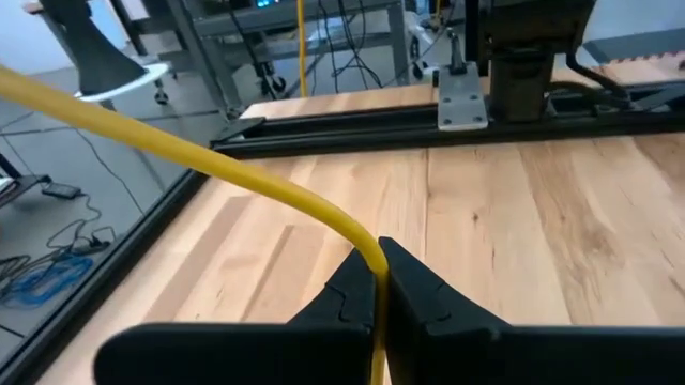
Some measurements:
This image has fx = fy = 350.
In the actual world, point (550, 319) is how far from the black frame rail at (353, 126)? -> Point (550, 319) and the black frame rail at (353, 126) are 30.0 cm apart.
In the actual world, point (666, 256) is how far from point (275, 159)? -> Point (666, 256) and point (275, 159) are 37.4 cm apart.
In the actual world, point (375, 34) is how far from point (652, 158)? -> Point (375, 34) and point (652, 158) are 177.5 cm apart.
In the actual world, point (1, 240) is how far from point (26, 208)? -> Point (1, 240) and point (26, 208) are 31.6 cm apart.
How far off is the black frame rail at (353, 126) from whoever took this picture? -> The distance between the lens and the black frame rail at (353, 126) is 43.4 cm.
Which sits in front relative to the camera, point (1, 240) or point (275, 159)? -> In the depth comparison of point (1, 240) and point (275, 159), the closer one is point (275, 159).
